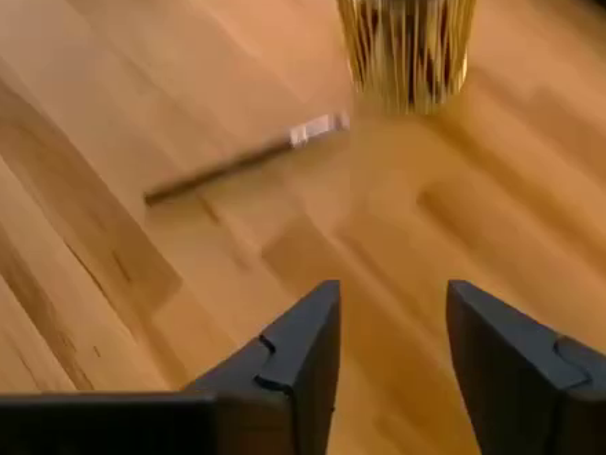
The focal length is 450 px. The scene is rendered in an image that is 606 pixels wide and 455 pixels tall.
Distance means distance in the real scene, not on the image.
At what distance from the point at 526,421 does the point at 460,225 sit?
0.665 ft

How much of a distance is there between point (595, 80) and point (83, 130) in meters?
0.344

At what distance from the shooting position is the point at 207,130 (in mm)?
309

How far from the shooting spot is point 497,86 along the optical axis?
0.273 meters

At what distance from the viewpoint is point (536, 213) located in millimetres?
248

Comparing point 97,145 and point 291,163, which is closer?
point 291,163

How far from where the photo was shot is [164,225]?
0.298m

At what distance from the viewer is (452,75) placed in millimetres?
264

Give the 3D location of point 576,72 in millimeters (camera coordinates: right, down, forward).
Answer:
(174, -99, 264)

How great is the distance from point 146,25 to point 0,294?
210 millimetres

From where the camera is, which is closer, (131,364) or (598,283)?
(598,283)

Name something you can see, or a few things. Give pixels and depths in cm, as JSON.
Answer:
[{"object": "cup", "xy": [405, 33], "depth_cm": 22.7}, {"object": "brush", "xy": [247, 157], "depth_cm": 29.7}]

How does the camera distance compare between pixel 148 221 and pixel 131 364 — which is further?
pixel 148 221

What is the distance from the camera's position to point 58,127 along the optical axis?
1.100 ft

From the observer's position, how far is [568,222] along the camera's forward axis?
243 millimetres

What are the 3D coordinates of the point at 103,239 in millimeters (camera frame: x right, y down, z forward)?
(-127, 7, 304)

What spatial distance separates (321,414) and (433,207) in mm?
202

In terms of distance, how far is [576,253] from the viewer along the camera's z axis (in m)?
0.238
